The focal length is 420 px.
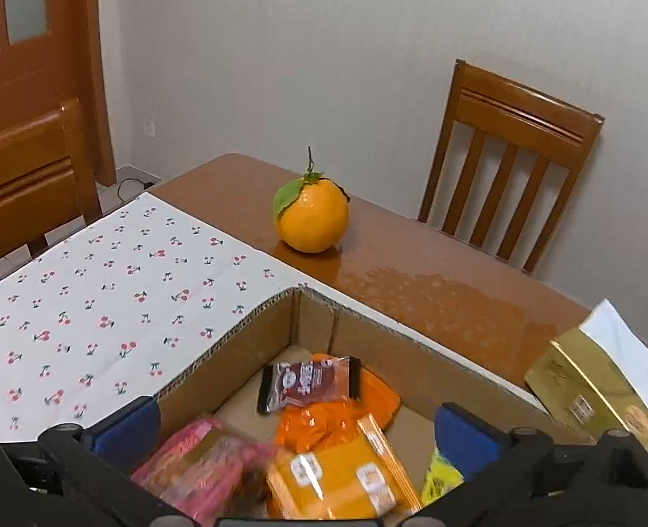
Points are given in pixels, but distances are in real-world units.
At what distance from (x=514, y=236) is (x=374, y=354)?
86.7 cm

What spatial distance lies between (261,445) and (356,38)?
1.145 meters

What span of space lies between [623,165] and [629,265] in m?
0.277

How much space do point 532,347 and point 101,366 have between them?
0.410m

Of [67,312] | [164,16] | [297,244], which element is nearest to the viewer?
[67,312]

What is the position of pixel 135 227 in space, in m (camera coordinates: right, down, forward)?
(-0.219, -0.046, 0.467)

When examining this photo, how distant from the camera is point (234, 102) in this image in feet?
4.726

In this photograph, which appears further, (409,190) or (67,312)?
(409,190)

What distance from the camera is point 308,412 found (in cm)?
27.1

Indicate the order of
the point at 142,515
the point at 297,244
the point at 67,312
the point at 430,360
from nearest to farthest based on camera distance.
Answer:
the point at 142,515 < the point at 430,360 < the point at 67,312 < the point at 297,244

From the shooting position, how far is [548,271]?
1104 millimetres

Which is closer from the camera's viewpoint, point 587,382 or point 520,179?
point 587,382

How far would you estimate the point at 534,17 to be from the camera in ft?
2.671

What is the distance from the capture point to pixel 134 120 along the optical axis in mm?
1812

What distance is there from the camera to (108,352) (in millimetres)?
326

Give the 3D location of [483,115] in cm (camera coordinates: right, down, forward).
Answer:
(38.7, -36.3, 94.7)

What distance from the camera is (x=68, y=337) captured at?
331 mm

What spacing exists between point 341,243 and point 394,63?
0.807 meters

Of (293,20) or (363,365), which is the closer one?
(363,365)

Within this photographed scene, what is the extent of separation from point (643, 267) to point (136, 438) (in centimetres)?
123.4

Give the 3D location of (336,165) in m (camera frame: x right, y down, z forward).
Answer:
(0.043, -0.313, 1.339)

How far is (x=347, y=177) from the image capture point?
4.399 feet

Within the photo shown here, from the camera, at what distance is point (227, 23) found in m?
1.277
